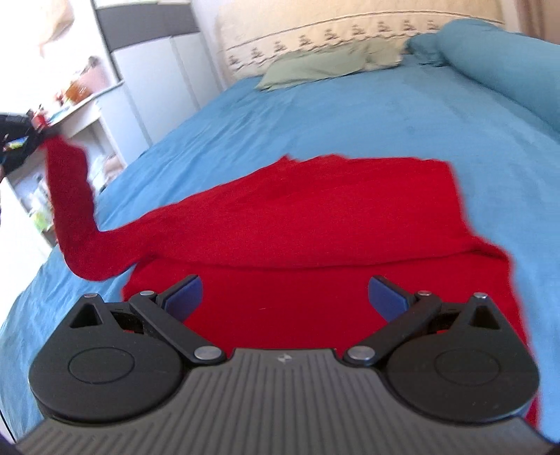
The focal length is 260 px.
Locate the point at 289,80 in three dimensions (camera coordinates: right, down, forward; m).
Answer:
(0.021, -0.579, 0.971)

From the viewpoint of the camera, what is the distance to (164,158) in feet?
2.13

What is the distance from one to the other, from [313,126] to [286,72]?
62.9cm

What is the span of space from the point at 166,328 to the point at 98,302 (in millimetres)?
32

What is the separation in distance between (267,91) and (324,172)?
0.79 meters

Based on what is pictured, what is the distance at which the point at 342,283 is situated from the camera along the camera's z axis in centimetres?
22.5

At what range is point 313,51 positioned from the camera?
1.02 metres

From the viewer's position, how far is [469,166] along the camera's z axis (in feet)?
0.97

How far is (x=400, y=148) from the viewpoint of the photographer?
0.38m

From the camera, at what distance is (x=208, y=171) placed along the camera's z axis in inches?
19.42

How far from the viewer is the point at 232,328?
0.21 metres

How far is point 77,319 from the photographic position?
6.3 centimetres

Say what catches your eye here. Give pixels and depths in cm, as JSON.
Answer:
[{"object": "blue bedspread", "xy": [350, 116], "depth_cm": 54.0}]

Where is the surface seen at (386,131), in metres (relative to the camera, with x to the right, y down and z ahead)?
(0.188, -0.166, 0.437)

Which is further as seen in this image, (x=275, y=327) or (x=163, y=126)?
(x=163, y=126)

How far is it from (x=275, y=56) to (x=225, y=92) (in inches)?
16.05

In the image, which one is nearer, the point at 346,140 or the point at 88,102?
the point at 346,140
